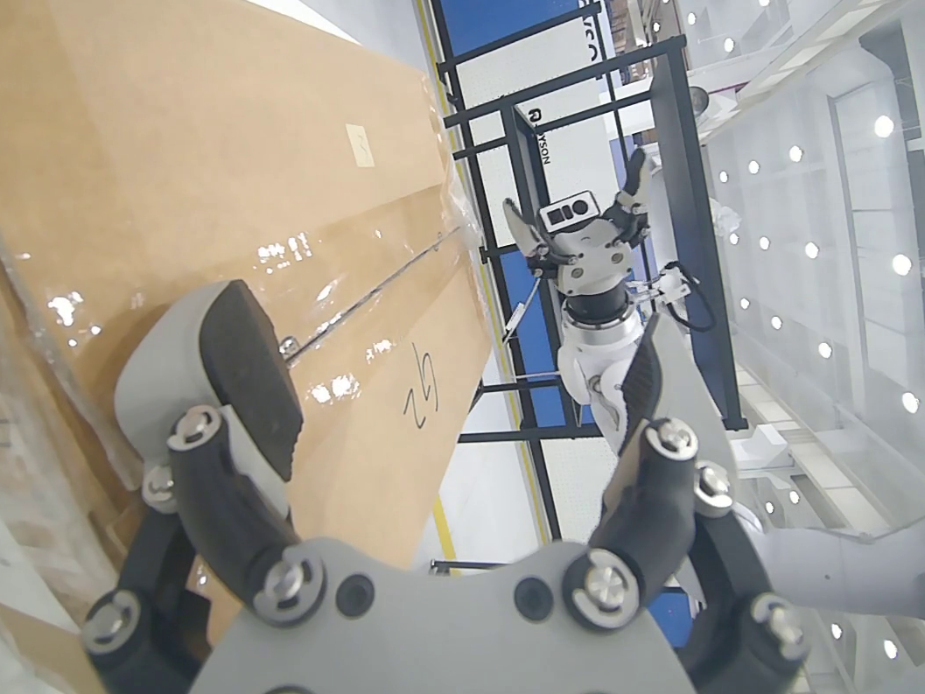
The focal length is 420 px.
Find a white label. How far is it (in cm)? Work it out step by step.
Pixel: (359, 138)
Edges: (354, 125), (366, 167)
Apparent size = √((366 − 354)² + (167 − 125)²) = 44 px
Real size ≈ 2.6 cm
Depth = focal length × real size ÷ apparent size = 420 × 2.6 ÷ 44 = 24.8 cm
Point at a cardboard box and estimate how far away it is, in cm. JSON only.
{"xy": [122, 135], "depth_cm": 11.7}
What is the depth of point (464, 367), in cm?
35.4
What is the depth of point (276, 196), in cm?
17.7
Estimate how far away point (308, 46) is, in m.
0.22
